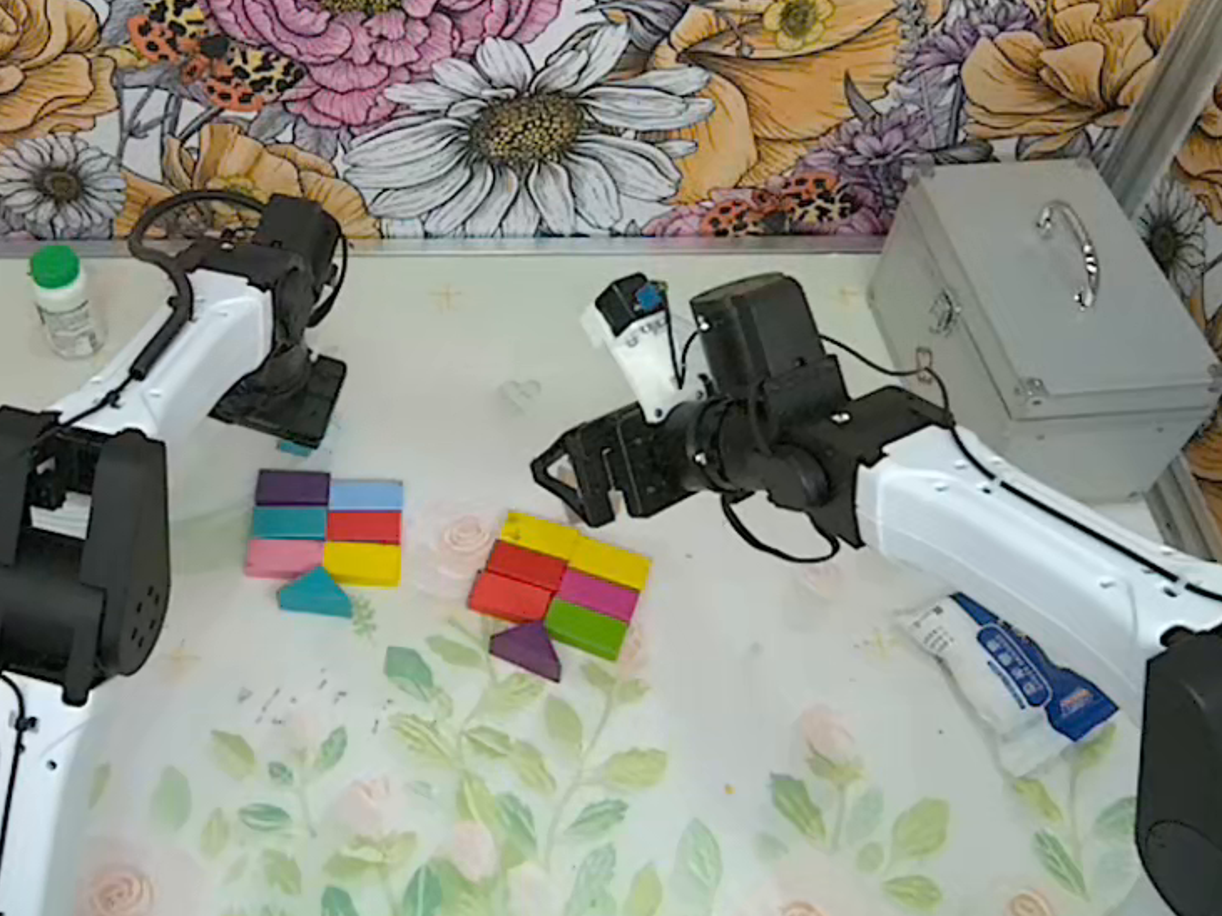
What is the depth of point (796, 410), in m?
0.71
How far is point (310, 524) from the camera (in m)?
1.02
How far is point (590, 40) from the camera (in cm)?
110.1
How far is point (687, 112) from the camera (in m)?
1.16
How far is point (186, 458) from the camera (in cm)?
108.1
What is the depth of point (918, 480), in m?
0.61
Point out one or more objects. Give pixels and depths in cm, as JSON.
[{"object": "red block", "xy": [490, 592], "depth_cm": 98.5}, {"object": "teal block", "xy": [318, 592], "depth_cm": 98.0}, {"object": "yellow block long", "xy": [587, 555], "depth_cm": 101.9}, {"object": "purple triangle block", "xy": [525, 646], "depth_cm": 95.0}, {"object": "green block", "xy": [569, 624], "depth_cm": 97.8}, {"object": "magenta block", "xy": [585, 589], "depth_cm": 98.9}]
